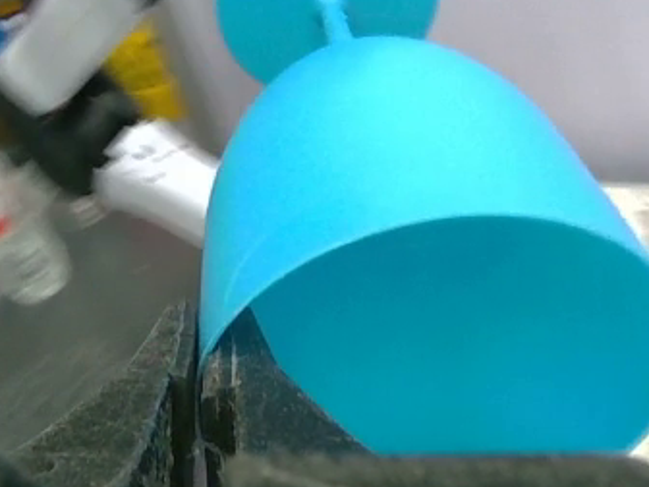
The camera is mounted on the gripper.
Between the surface at (221, 277) and the surface at (439, 31), what's the distance? A rough figure will do.
=> 0.67 meters.
As seen in the photo, which lies farther from the camera: the surface at (64, 379) or the surface at (379, 408)?
=> The surface at (64, 379).
Please estimate how far the surface at (72, 420) lies from the surface at (379, 408). A rough figure will do.
=> 0.10 meters.
